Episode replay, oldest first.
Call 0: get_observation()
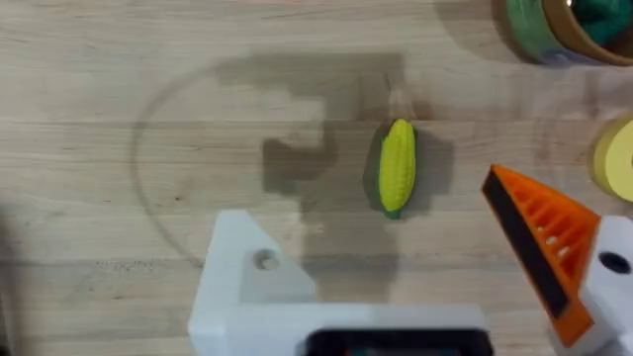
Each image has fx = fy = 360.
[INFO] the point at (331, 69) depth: 35 centimeters.
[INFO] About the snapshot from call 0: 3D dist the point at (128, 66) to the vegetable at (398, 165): 27 centimeters.
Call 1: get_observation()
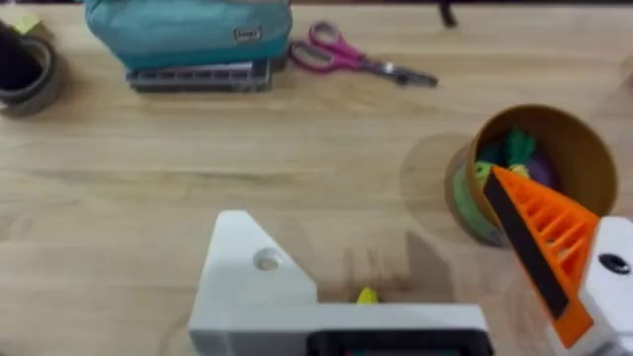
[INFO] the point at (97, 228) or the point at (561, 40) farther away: The point at (561, 40).
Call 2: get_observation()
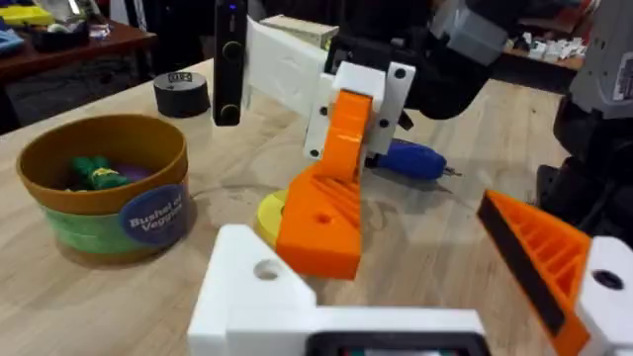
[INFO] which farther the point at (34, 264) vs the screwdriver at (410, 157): The screwdriver at (410, 157).
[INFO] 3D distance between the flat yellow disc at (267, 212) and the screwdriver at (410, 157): 21 centimeters.
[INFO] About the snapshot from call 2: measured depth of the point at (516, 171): 54 centimeters.
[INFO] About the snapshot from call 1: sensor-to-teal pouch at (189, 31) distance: 44 centimeters.
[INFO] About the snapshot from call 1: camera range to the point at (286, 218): 45 centimeters.
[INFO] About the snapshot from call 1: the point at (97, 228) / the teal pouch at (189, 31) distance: 27 centimeters.
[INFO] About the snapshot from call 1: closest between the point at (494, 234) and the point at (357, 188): The point at (494, 234).
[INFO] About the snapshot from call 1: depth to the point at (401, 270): 42 centimeters.
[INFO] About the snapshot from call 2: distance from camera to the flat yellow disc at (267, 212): 40 centimeters.
